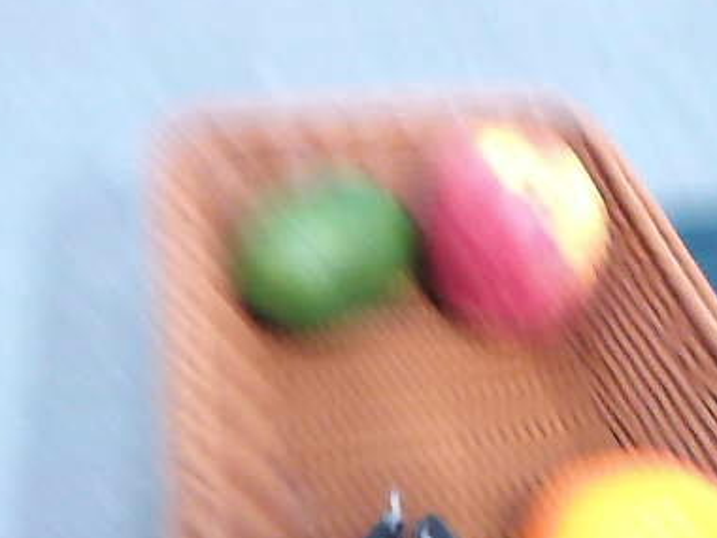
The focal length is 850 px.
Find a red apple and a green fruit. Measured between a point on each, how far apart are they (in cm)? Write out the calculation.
Red apple: pixel (517, 227), depth ≈ 32.2 cm
Green fruit: pixel (323, 250), depth ≈ 32.5 cm
Offset across the image ≈ 7.4 cm
Depth offset = 32.5 − 32.2 = 0.3 cm
Total distance = √(offset across the image² + depth offset²) = √(7.4² + 0.3²) = 7.4 cm
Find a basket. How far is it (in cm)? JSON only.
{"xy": [334, 433], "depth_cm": 32.8}
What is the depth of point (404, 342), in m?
0.37
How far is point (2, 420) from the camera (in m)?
0.33
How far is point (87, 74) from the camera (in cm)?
52.7
